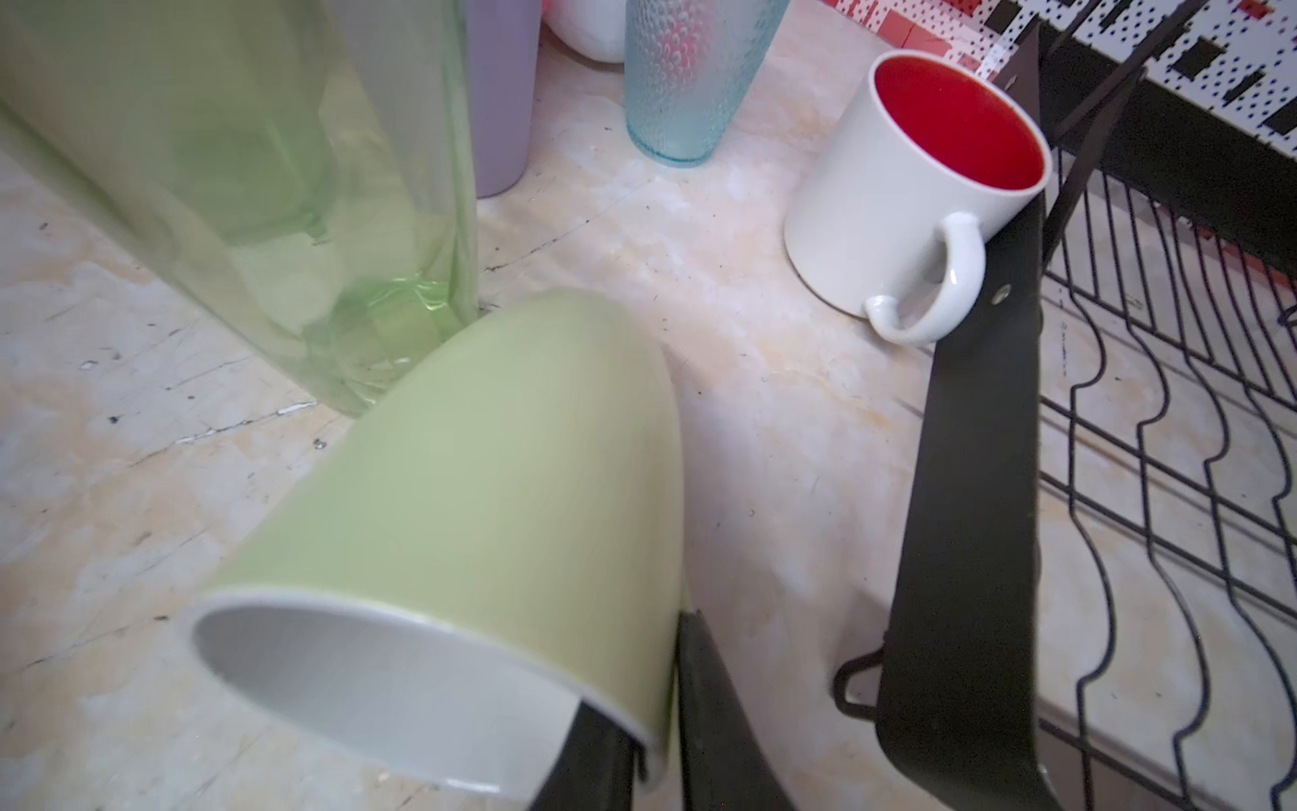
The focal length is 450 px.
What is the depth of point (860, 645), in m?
0.17
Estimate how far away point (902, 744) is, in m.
0.12
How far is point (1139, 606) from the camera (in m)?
0.20
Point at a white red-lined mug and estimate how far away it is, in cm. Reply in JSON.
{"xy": [961, 128], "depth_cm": 21.7}
